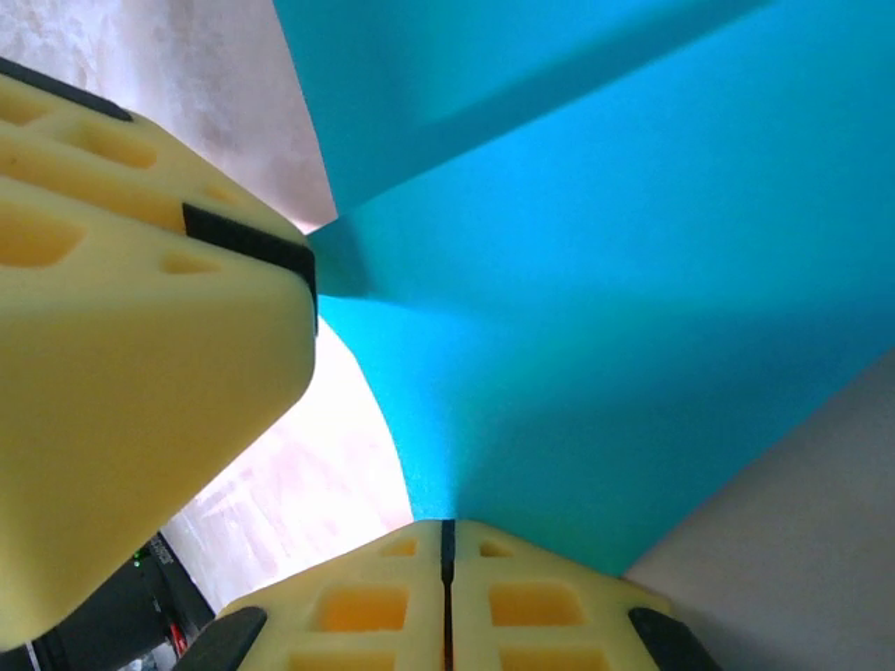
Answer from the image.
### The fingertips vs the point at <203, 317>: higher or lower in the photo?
Lower.

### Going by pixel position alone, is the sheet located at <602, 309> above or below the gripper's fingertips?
Above.

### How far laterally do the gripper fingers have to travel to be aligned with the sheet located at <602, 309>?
Right 1.6cm.

